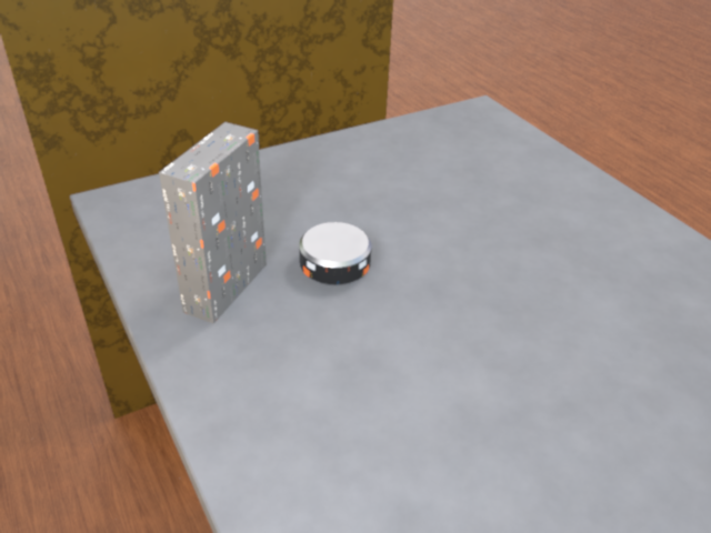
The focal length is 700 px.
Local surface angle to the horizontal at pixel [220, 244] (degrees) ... 90
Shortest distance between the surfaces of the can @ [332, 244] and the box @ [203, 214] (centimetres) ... 3.9
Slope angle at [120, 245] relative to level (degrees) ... 0
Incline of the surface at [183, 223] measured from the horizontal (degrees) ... 90
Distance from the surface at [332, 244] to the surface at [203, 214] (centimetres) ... 18.6
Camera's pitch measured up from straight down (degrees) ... 51
